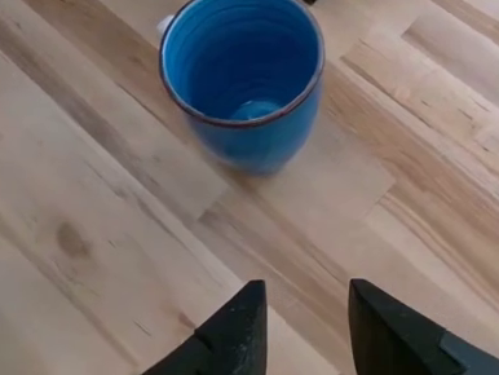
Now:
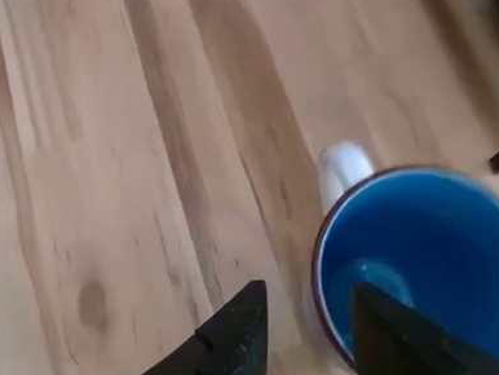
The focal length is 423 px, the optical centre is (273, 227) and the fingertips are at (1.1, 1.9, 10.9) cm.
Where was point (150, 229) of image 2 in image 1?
[84, 169]
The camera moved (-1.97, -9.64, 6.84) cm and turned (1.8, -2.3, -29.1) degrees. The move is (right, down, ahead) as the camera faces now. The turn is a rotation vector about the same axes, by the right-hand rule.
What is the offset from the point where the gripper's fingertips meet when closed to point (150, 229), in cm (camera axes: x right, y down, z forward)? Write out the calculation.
Same point in image 1: (84, 169)
Lens distortion: small
Corrected for the turn = (84, 169) rotated by (-1.8, 2.3, 29.1) degrees = (152, 104)
Disparity in y = 104 - 229 = -125 px
Pixels from centre = 104 - 227 = -123 px
Depth = (focal length * move down - pixels from centre * move ahead) / disparity = (423 * (-9.64) - (-123) * 6.84) / (-125) = (-4077.72 - (-841.32)) / (-125) = -3236.4 / (-125) = 25.9 cm
Right of the camera = (x - centre x) * depth / focal length = (150 - 273) * 25.9 / 423 = -7.5 cm
Down from the camera = (y - centre y) * depth / focal length = (229 - 227) * 25.9 / 423 = 0.1 cm
From the fingertips = (right, down, depth) - fingertips = (-7.5, 0.1, 25.9) - (1.1, 1.9, 10.9) = (-8.6, -1.8, 15.0) cm
If I closed now, would that point be between the fingertips? no
